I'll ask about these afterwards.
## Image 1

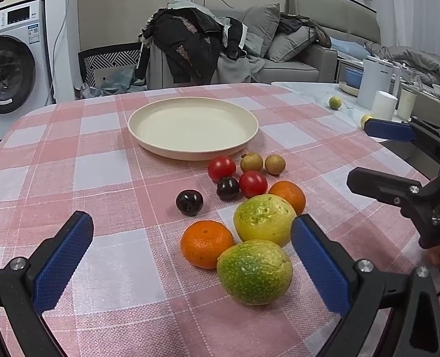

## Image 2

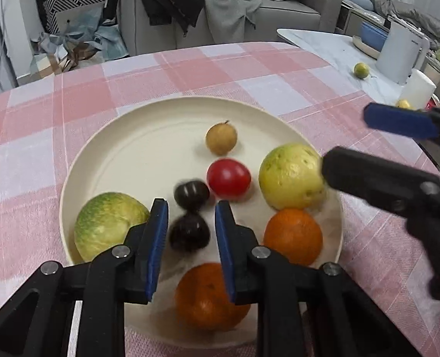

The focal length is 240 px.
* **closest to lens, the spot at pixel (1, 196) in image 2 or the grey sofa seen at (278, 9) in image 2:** The spot at pixel (1, 196) in image 2.
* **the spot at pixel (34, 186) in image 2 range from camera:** 0.152 m.
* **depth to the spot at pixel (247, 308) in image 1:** 0.156 m.
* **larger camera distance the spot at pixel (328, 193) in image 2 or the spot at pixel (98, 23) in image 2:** The spot at pixel (98, 23) in image 2.
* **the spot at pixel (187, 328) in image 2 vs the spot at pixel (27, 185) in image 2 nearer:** The spot at pixel (187, 328) in image 2.
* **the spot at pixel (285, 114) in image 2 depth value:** 0.250 m.
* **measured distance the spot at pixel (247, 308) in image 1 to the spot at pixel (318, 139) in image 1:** 0.307 m.
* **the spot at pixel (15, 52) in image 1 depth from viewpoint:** 0.752 m.
